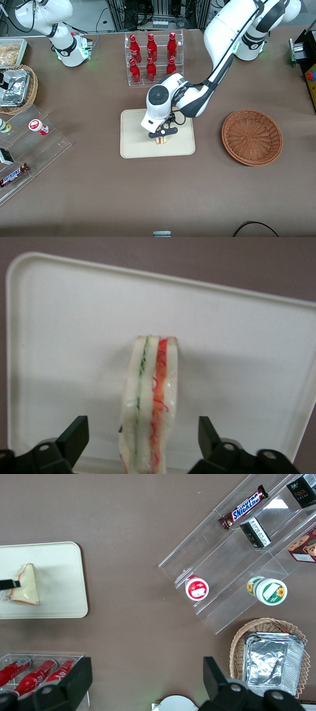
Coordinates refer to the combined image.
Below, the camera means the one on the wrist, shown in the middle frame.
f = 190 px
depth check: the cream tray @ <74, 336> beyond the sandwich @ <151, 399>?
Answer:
yes
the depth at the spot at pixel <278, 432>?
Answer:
around 256 millimeters
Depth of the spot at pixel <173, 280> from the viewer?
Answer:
around 214 millimeters
